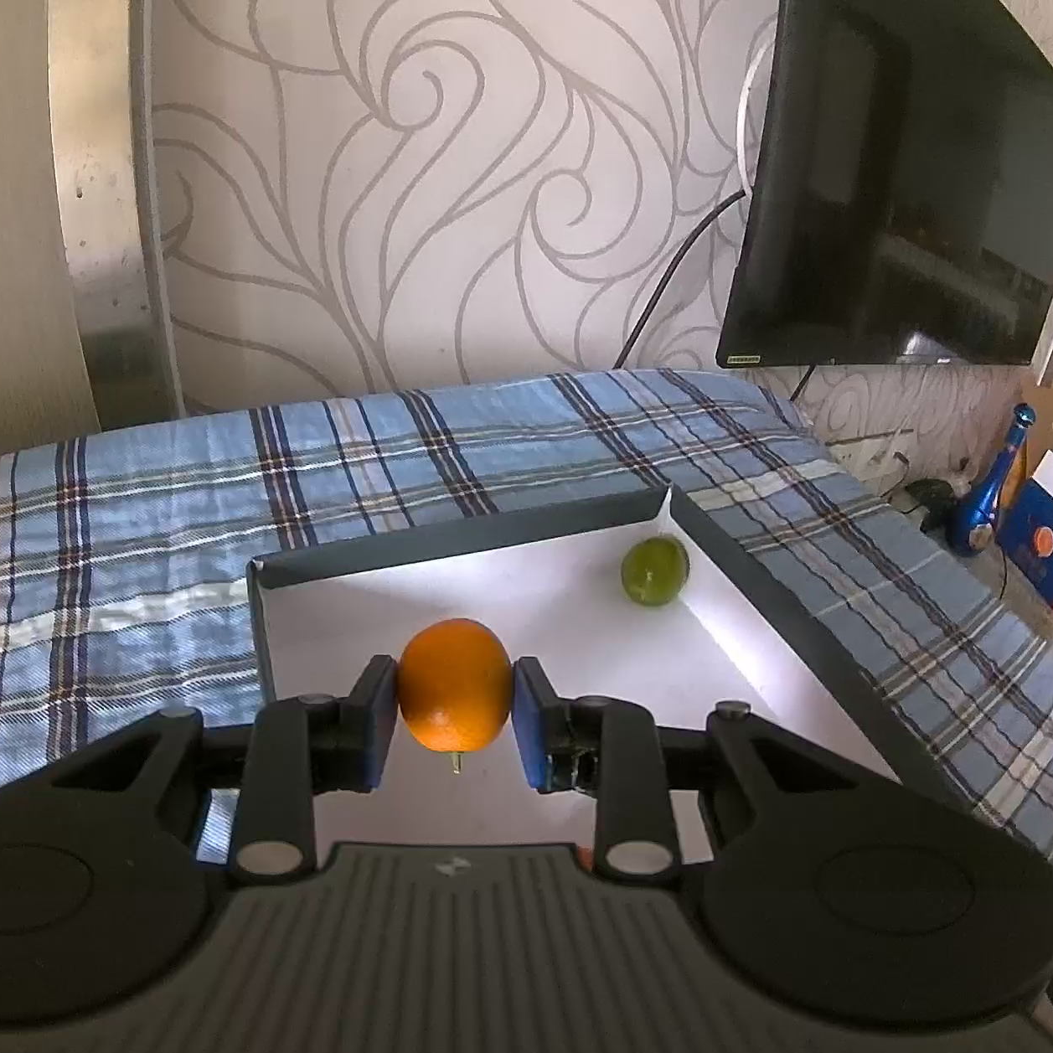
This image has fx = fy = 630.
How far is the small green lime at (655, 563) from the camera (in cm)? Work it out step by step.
Actual size ≈ 2.9 cm
Edges: (655, 535), (655, 607)
Apparent size = 607 - 535 = 72 px
Distance = focal length × actual size / apparent size = 630 × 2.9 / 72 = 25.4 cm
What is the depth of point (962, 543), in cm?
87.7
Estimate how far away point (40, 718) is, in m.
0.184
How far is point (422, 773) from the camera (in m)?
0.184
